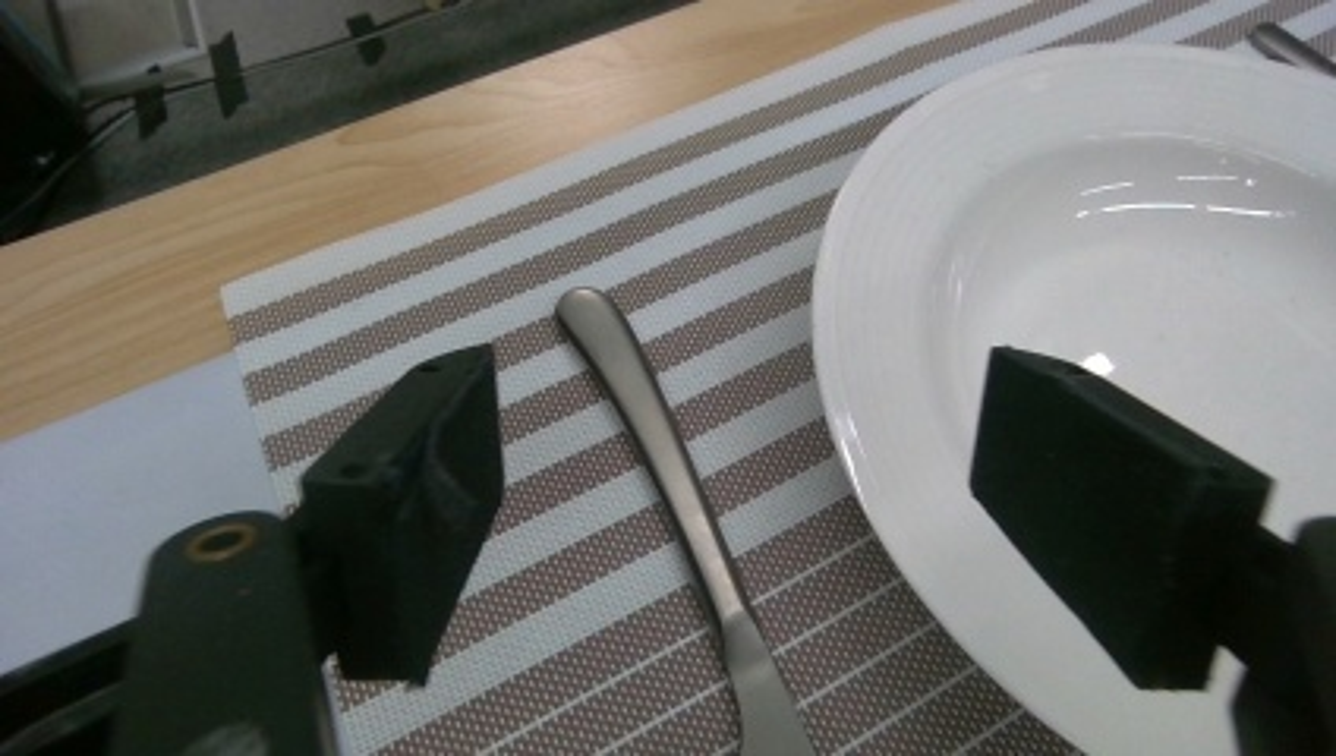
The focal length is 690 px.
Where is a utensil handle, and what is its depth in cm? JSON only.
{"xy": [590, 319], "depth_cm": 20.6}
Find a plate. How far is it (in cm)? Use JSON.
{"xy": [1082, 215], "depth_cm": 20.7}
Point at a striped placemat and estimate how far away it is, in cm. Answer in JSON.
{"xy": [675, 215], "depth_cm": 22.7}
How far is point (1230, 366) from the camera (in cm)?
19.2
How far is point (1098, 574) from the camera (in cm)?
8.0
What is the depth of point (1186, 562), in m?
0.07
